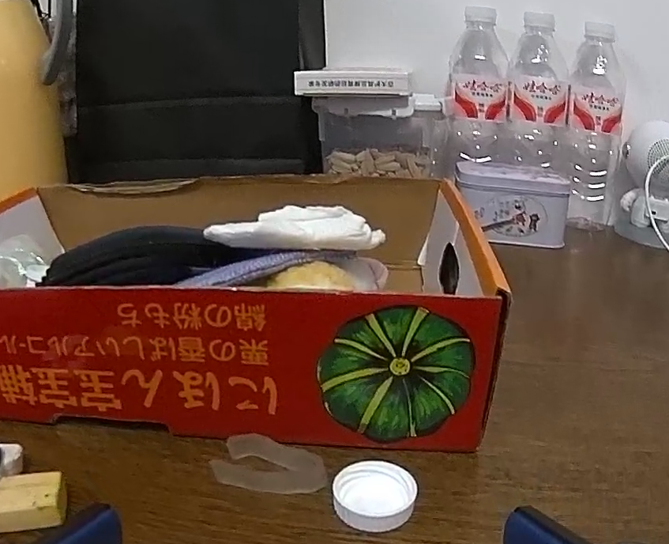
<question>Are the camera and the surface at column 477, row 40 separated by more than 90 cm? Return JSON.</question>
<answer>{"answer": false}</answer>
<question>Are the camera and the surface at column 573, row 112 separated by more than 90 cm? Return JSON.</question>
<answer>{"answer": false}</answer>
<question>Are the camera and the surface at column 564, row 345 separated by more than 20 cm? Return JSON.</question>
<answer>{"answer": true}</answer>
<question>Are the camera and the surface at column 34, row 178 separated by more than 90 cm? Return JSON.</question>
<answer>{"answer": false}</answer>
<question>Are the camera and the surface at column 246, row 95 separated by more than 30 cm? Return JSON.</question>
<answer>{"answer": true}</answer>
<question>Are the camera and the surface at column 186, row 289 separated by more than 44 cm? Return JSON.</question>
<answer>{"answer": false}</answer>
